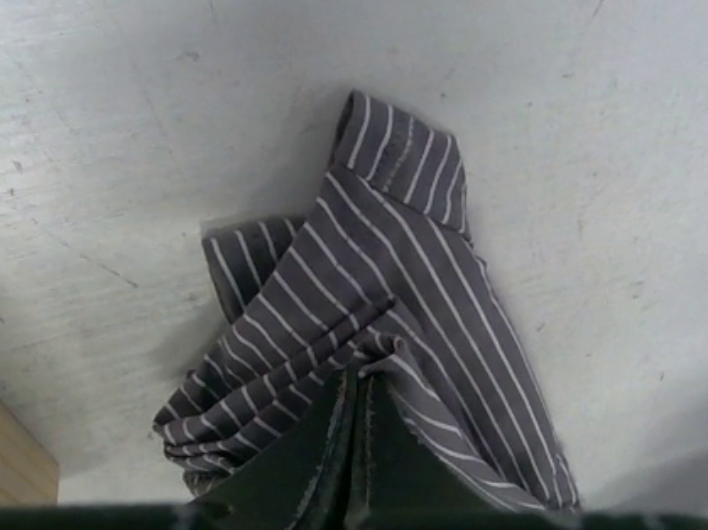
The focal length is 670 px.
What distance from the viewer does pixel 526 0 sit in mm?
161

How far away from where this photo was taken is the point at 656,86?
0.601 ft

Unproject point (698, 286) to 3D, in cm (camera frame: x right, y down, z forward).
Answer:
(12.5, 0.8, 23.4)

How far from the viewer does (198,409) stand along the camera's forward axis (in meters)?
0.200

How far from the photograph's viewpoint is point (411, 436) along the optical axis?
9.9 centimetres

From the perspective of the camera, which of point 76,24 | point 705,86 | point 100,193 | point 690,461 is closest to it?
point 76,24

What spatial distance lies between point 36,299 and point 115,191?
0.125 ft

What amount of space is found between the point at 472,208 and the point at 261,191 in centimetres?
6.1

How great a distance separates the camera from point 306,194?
176 mm

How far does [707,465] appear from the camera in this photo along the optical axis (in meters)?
0.308

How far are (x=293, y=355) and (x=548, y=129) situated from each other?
0.315 ft

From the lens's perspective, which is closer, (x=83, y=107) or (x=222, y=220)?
(x=83, y=107)

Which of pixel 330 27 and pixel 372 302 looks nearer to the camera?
pixel 330 27

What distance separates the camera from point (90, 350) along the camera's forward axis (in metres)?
0.187

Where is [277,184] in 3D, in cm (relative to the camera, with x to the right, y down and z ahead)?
(-1.9, -2.0, 17.3)

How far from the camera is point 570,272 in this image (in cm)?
21.5

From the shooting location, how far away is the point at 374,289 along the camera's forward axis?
0.189 metres

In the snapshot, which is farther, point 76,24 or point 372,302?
point 372,302

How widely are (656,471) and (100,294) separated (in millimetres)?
258

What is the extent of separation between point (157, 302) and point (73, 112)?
56mm

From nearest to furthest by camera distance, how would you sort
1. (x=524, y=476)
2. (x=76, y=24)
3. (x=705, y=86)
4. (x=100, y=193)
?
(x=76, y=24) < (x=100, y=193) < (x=705, y=86) < (x=524, y=476)

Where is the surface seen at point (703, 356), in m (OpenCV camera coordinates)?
(0.141, 0.037, 0.259)

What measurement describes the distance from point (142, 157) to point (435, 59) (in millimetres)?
74
